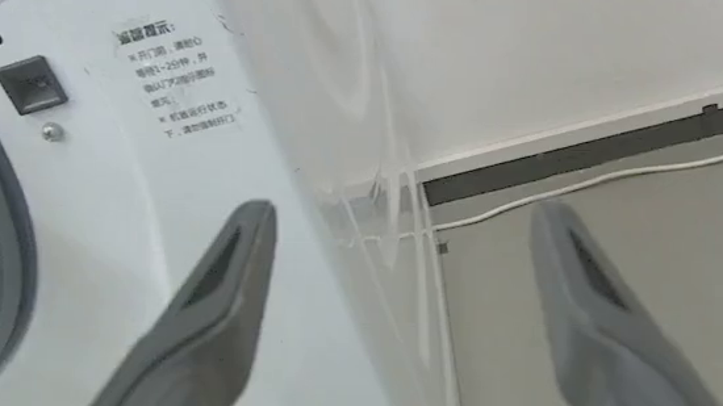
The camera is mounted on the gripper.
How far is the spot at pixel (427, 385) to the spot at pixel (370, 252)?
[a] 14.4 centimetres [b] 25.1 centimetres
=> a
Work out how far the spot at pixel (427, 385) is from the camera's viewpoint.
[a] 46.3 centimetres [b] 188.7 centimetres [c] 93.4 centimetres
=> a
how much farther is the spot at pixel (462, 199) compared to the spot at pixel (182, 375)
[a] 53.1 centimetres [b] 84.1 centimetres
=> b
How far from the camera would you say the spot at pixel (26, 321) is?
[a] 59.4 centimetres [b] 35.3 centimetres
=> b
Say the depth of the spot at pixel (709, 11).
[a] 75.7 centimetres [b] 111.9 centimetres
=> a
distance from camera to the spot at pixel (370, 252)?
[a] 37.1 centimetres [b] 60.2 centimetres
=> a
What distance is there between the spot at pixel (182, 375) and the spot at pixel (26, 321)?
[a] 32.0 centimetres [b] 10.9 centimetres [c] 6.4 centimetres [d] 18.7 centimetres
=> a
